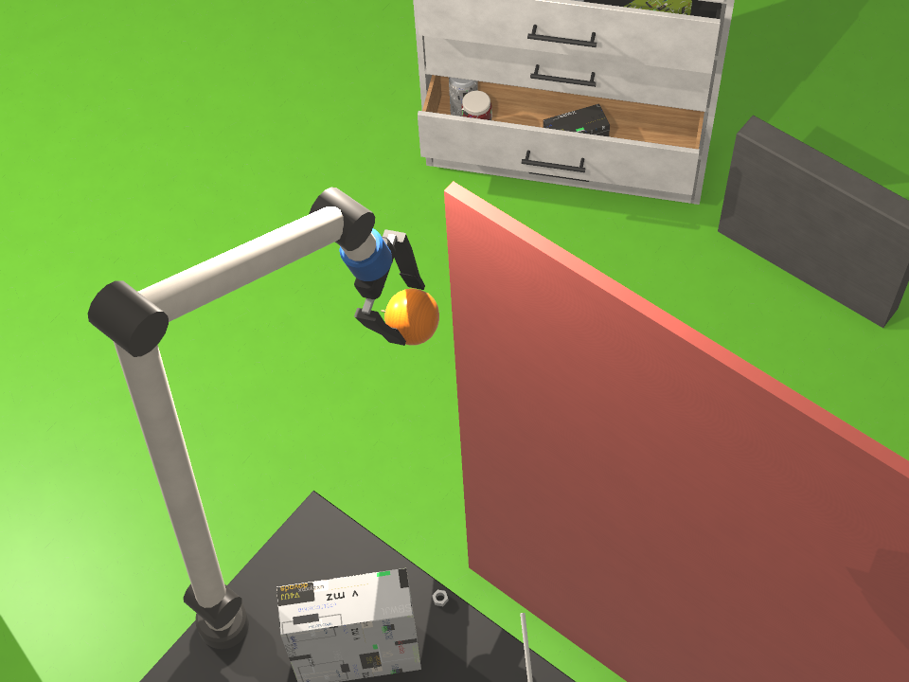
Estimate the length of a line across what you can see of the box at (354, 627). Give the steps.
Actual size ≈ 16.6 cm
Endpoints: (282, 638), (414, 618)
Apparent size = sqrt((414 - 282)^2 + (638 - 618)^2) = 134 px
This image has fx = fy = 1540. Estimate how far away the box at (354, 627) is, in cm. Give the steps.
Distance from the camera = focal length * actual size / apparent size = 1540 * 16.6 / 134 = 190.8 cm
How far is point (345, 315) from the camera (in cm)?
350.3
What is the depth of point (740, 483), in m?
2.120
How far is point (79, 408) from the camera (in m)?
3.402
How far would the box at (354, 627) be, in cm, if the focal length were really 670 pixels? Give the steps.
Distance from the camera = focal length * actual size / apparent size = 670 * 16.6 / 134 = 83.0 cm
